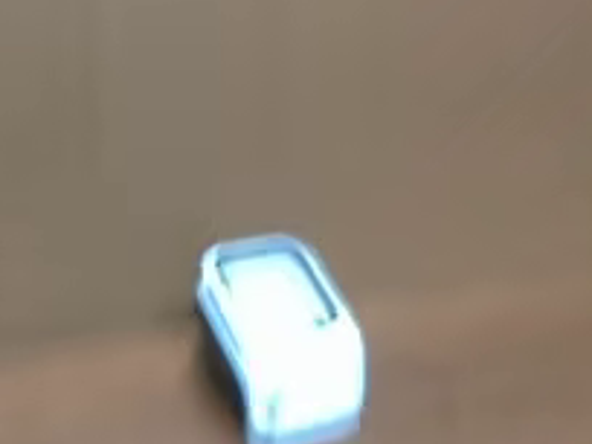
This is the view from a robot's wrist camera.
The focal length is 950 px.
Depth to the blurred scanner at x=282, y=346, please. Measure in cm. Digits only. Answer: 64.6
how far the point at x=166, y=340 from the blurred scanner at x=282, y=346
Measure in cm. Digits only. Answer: 14.9
Do you think the point at x=349, y=282 or the point at x=172, y=367 is closer to the camera? Answer: point at x=172, y=367
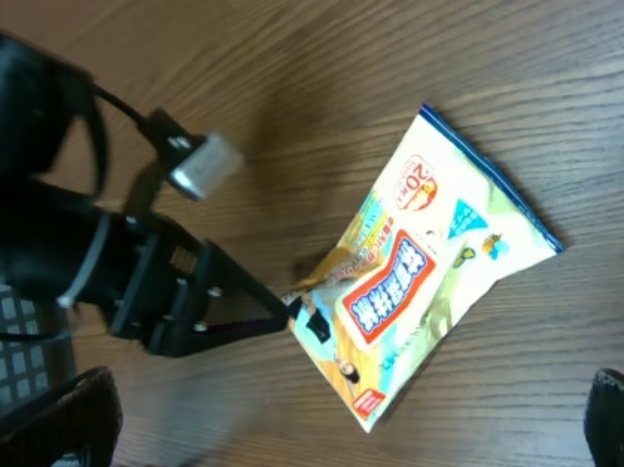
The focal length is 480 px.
Depth to the packet at x=422, y=274, please. Measure in cm. Digits only. Answer: 34.4
how far the packet at x=422, y=274 from the point at x=359, y=159
Measure in cm. Digits only. Answer: 11.2
Do you think the point at x=276, y=244 or the point at x=154, y=219 is closer to the camera? Answer: point at x=154, y=219
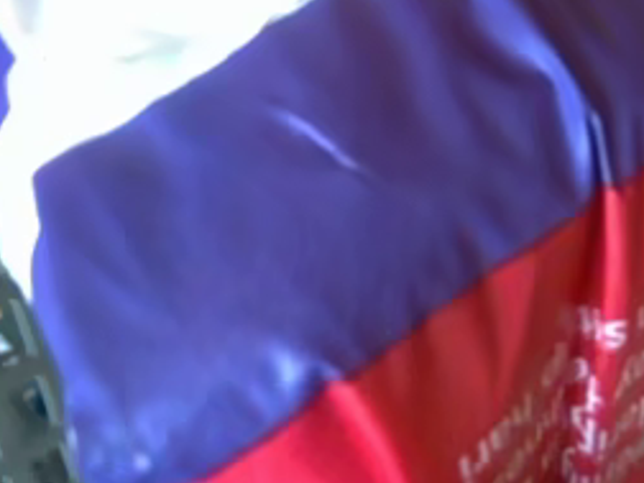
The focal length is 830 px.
Depth to the point at x=604, y=16, please. Measure in cm. Digits only. Answer: 5.7
how far the purple-and-red packet at x=479, y=164 from the point at x=604, y=16
Measure in cm. Digits only. Answer: 1.5
Do you think the point at x=624, y=315 or the point at x=57, y=474 is closer to the camera? Answer: point at x=624, y=315
